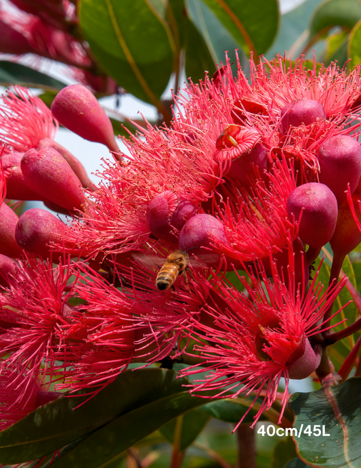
How far away from the viewer does the honey bee at pixel (172, 269) sit? I need it in inches. Reply in plain English.
Maybe 7.7 inches.
Depth to the gum nut at pixel (84, 115), please. I need it in inches. Reply in plain English.
The depth is 8.9 inches.
Please report the distance between the lens and the point at (269, 143). I need it in inches. Reply in plain English.
Maybe 7.8 inches.
does the camera sit more than 17 inches from the point at (70, 185)
Answer yes or no.
no
Compute the depth of the point at (94, 228) in camera coordinates. I need it in inches. Reply in plain English.
Looks like 8.3 inches.
Determine whether the point at (307, 311) is located at a distance greater than 12 inches from the camera. Answer yes or no.
no
